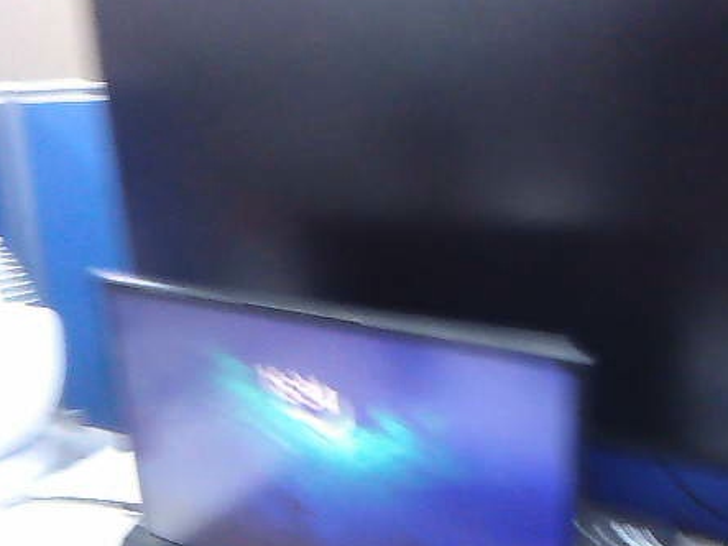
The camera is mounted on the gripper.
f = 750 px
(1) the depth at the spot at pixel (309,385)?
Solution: 44.9 centimetres
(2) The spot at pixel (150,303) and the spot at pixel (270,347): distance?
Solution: 10.8 centimetres
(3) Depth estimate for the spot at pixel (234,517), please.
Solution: 52.3 centimetres
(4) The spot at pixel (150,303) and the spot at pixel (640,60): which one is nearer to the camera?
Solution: the spot at pixel (640,60)
